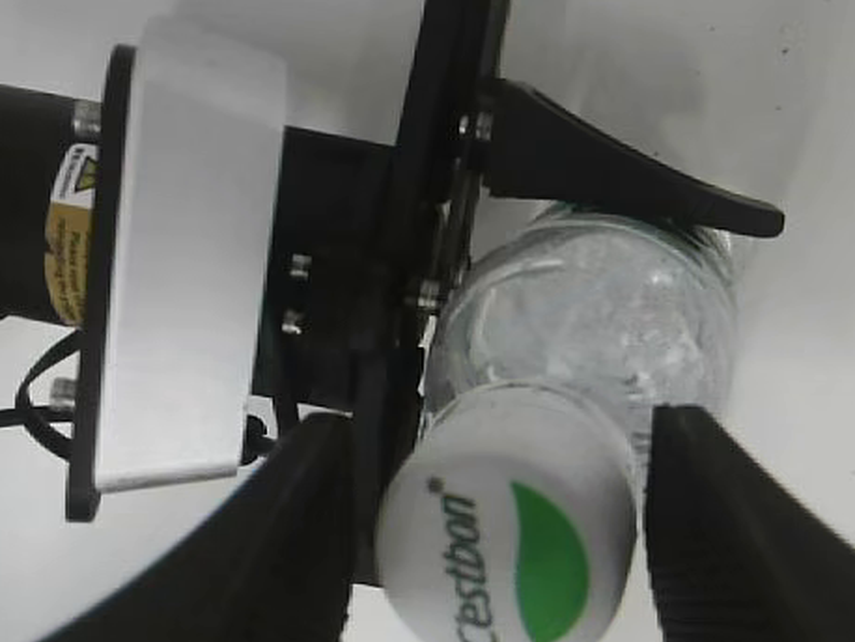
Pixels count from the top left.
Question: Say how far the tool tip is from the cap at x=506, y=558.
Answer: 16 mm away.

